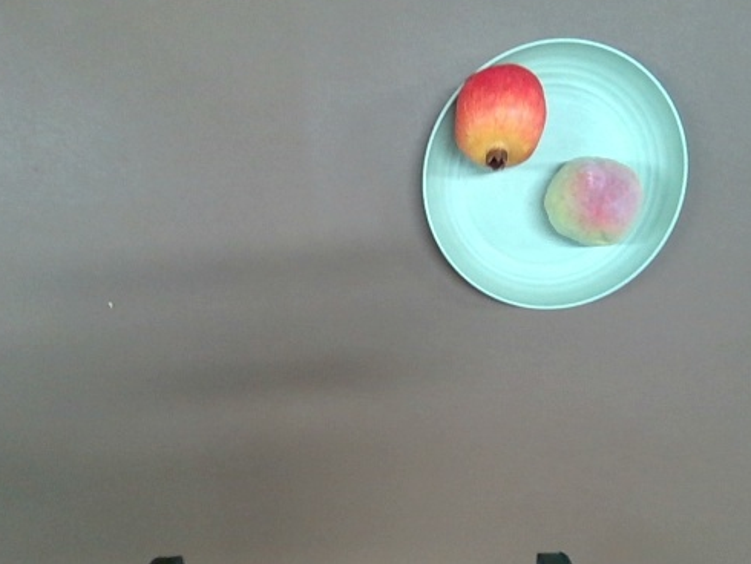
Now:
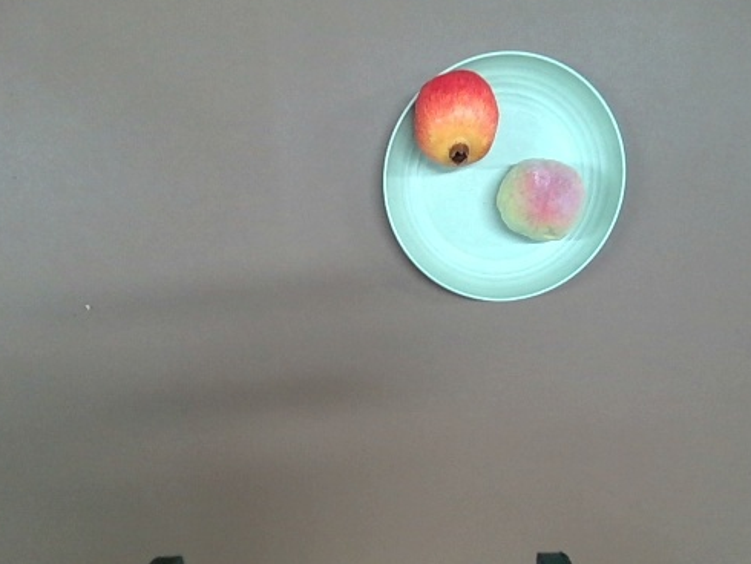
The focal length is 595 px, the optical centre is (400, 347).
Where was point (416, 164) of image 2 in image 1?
[457, 164]
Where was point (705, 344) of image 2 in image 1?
out of view
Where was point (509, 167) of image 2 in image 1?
[559, 166]
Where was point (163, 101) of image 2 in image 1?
[190, 90]
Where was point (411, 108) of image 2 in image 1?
[453, 102]
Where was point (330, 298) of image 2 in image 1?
[362, 300]
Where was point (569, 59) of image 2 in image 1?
[629, 47]
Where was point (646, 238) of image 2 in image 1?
[704, 244]
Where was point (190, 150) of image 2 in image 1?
[218, 142]
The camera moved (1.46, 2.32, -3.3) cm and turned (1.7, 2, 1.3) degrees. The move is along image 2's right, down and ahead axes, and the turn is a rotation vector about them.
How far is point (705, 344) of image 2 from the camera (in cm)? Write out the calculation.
Same point in image 1: out of view, so can't triangulate
Depth by eye ≈ 60.2 cm
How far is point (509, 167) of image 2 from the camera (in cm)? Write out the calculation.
Same point in image 1: (559, 166)
Lens distortion: small
Corrected for the turn = (559, 166) rotated by (-1.7, -2, -1.3) degrees = (532, 183)
Parallax in x = 532 - 509 = 23 px
Pixels from centre = 532 - 400 = 132 px
Depth = (focal length × move right - pixels from centre × move ahead) / parallax = (595 × 1.46 - 132 × (-3.3)) / 23 = (868.7 - (-435.6)) / 23 = 1304.3 / 23 = 56.7 cm
